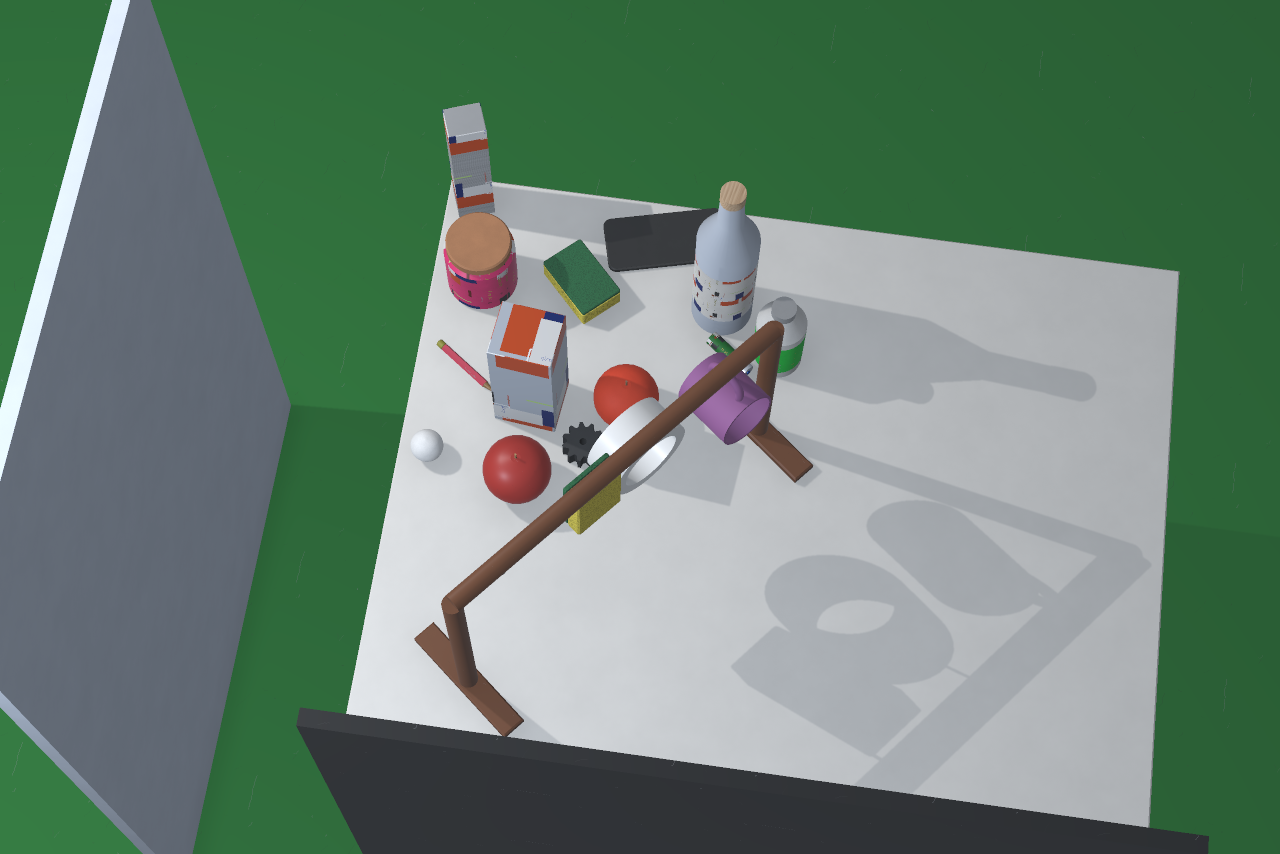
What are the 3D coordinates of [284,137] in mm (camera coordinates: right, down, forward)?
(-623, -508, 3873)

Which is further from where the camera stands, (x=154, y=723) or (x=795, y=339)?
(x=154, y=723)

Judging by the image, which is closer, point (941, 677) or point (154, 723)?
point (941, 677)

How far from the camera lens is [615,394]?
264.4 cm

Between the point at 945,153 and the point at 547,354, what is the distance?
1546 millimetres

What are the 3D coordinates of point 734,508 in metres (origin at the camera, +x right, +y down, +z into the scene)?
(0.114, 0.098, 2.666)

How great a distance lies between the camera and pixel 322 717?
2315 mm

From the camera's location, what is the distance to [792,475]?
105.14 inches

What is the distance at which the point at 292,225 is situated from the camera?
3807 mm

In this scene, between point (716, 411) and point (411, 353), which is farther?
point (411, 353)

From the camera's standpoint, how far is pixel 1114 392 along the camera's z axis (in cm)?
272.9

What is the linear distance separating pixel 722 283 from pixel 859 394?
0.241 metres

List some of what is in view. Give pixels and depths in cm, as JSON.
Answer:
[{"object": "box", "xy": [469, 159], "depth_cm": 267.8}, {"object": "mug", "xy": [729, 403], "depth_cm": 245.0}]

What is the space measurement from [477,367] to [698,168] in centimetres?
122.6

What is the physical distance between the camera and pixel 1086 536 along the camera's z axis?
8.717 ft

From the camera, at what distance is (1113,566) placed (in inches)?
104.05

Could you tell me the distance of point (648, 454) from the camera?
98.39 inches

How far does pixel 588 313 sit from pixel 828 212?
1184 millimetres
